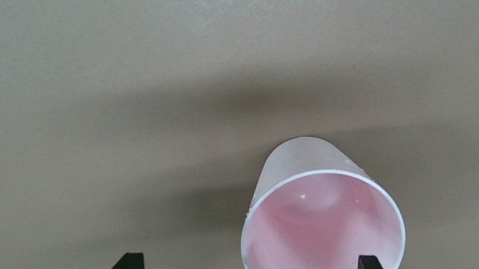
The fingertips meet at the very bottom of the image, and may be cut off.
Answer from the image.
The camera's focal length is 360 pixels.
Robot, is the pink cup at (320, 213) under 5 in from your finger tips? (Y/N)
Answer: Y
